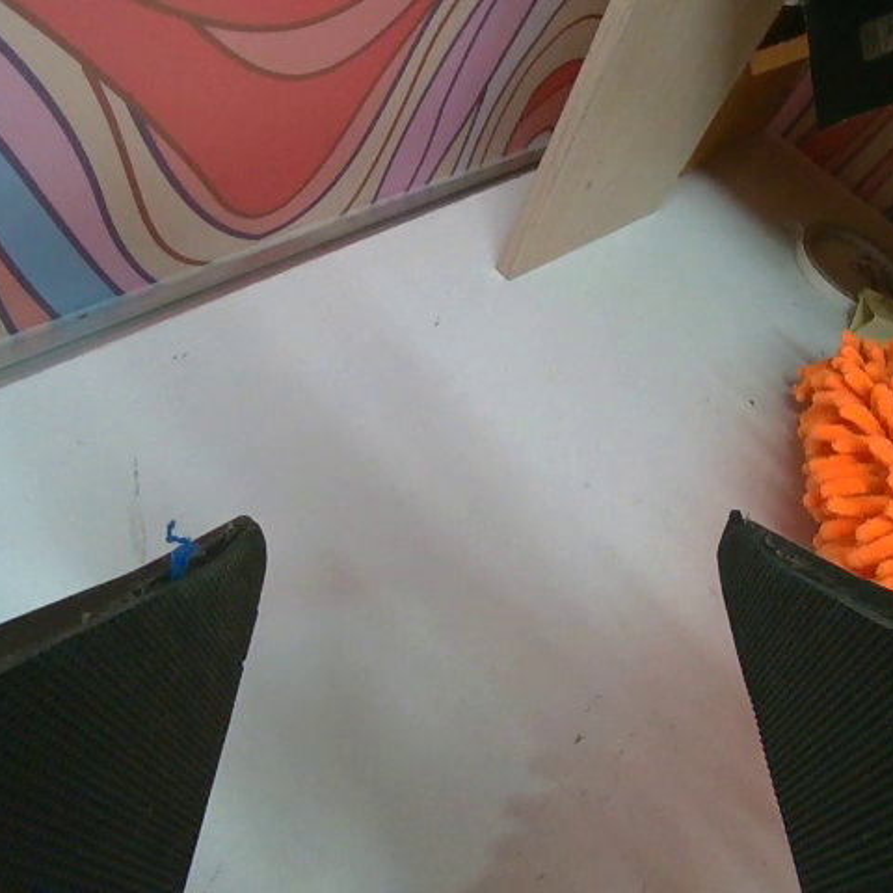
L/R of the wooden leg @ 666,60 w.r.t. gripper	right
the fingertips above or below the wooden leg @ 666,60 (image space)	below
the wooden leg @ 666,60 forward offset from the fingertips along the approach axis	26.4 centimeters
